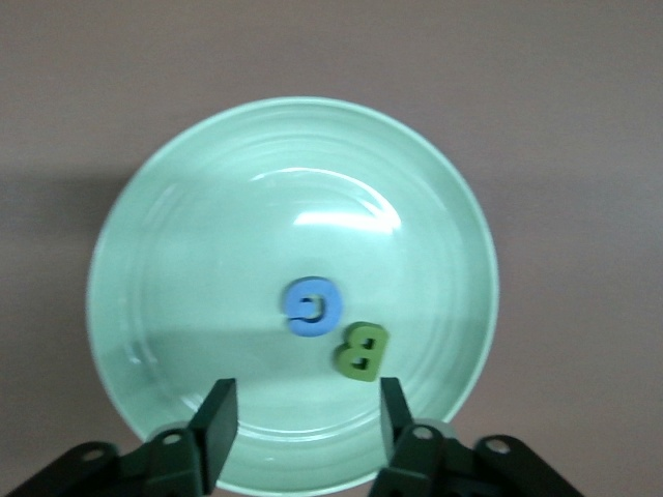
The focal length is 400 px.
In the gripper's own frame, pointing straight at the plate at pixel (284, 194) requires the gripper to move up.
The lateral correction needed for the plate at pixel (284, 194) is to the left.
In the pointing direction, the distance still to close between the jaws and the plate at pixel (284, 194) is 1.8 in.
